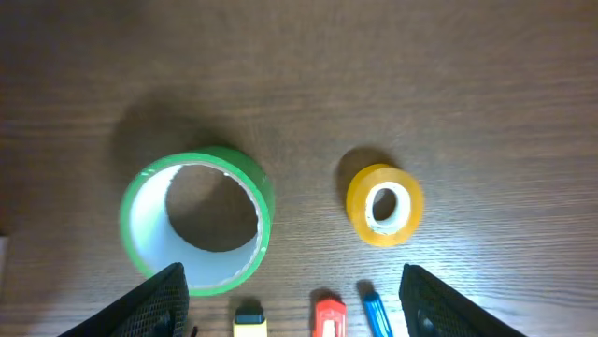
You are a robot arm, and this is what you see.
**Looking from the camera, where would a wedge on the green-rimmed tape roll at pixel (217, 271) stop it from drifting sideways into the yellow tape roll at pixel (385, 233), right or left?**
right

**Suppose someone nudged the green-rimmed tape roll at pixel (217, 271) closer to the gripper. In the camera's view, would it shift left or right?**
right

